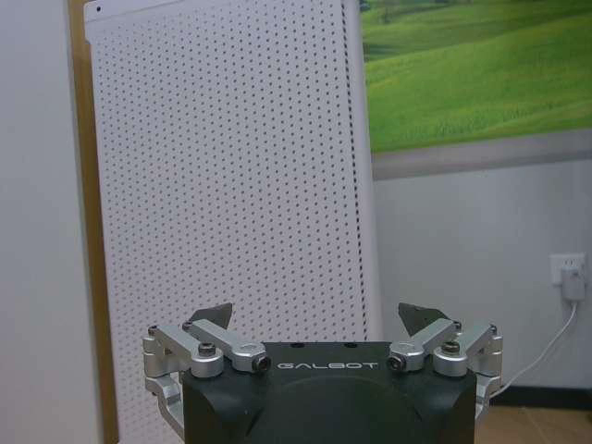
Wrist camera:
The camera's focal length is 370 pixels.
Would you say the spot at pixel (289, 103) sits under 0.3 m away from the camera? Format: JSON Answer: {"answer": false}
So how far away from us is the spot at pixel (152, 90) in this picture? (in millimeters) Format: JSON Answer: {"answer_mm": 704}
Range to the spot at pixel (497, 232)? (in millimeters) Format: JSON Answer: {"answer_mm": 1031}
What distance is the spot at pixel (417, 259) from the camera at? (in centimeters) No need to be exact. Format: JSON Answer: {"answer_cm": 109}
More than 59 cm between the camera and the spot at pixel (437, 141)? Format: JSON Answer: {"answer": true}
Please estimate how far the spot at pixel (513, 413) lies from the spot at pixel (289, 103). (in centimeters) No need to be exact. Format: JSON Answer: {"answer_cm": 102}
